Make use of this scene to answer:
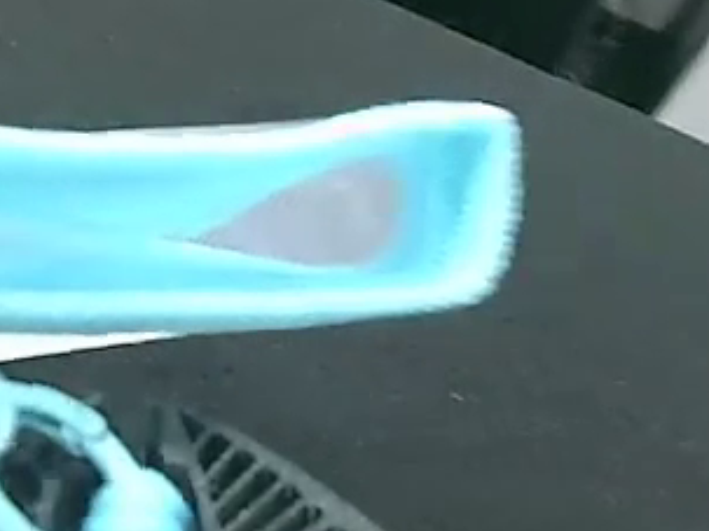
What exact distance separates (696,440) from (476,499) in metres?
0.079

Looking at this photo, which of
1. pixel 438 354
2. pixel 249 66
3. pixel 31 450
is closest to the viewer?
pixel 31 450

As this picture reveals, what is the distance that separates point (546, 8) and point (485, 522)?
148.1 centimetres

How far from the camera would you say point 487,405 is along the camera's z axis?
0.305 meters

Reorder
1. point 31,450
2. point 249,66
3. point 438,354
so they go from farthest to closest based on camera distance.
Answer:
point 249,66 > point 438,354 > point 31,450

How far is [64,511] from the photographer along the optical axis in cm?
11.1

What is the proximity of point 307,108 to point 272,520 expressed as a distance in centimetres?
28.5

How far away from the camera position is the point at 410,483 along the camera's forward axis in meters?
0.277

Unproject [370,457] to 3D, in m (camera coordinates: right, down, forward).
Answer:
(0.004, 0.050, 0.279)

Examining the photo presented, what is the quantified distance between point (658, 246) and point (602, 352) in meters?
0.066

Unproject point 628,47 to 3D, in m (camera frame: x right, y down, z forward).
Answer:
(0.472, -0.378, 1.893)

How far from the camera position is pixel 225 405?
276 millimetres

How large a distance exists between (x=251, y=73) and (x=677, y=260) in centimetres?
16.5

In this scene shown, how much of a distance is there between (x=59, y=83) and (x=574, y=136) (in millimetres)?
199

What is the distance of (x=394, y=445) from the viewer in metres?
0.285

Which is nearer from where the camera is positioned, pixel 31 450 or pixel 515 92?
pixel 31 450

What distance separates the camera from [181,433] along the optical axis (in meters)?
0.128

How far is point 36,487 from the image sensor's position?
11.2 cm

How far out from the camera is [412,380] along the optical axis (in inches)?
11.93

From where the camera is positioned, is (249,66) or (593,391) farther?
(249,66)

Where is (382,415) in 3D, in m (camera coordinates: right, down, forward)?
(0.008, 0.041, 0.291)

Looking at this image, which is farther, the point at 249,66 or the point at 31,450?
the point at 249,66

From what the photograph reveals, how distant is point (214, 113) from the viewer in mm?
365
